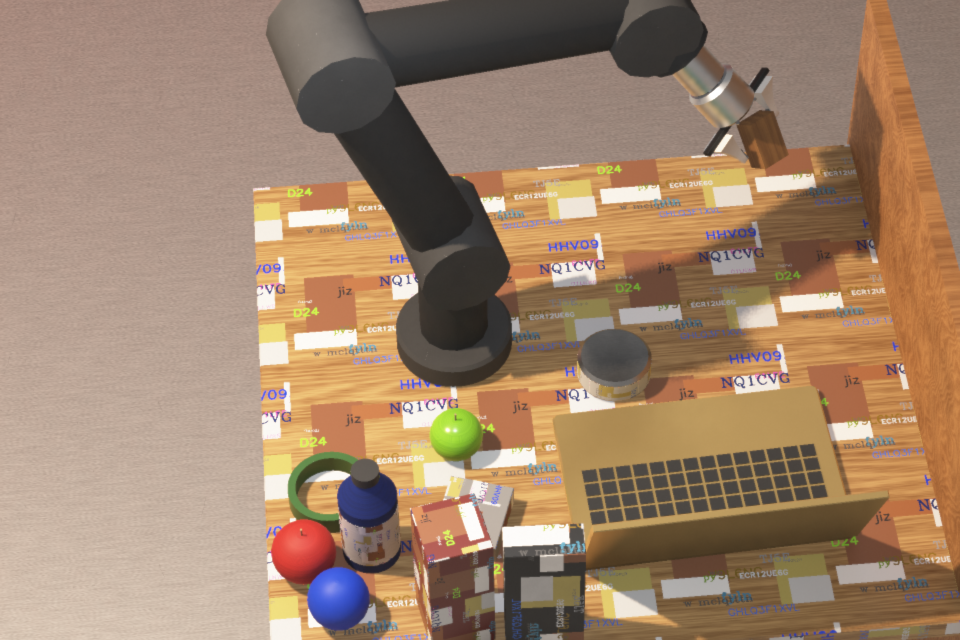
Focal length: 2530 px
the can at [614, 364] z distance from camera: 2.88 m
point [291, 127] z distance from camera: 4.08 m
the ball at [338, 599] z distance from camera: 2.66 m
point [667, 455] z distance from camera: 2.83 m
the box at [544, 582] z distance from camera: 2.59 m
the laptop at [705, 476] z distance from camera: 2.81 m
